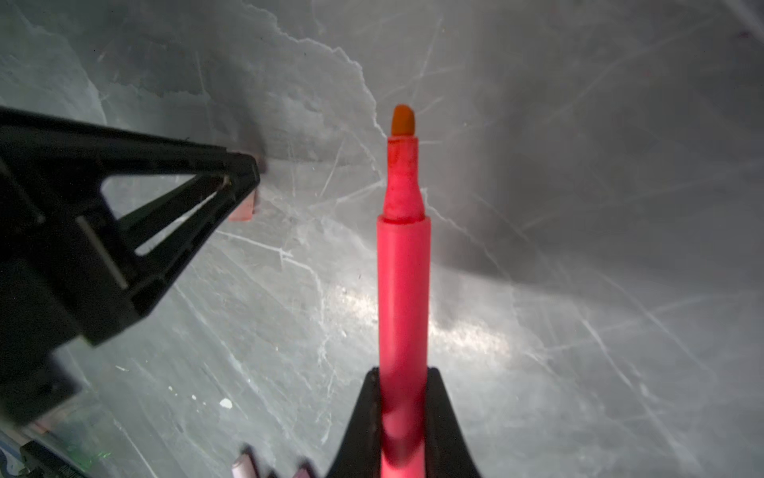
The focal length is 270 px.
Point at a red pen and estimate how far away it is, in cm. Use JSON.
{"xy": [404, 226], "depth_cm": 6.9}
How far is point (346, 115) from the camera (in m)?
0.13
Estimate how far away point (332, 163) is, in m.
0.14
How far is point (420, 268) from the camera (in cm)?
7.2
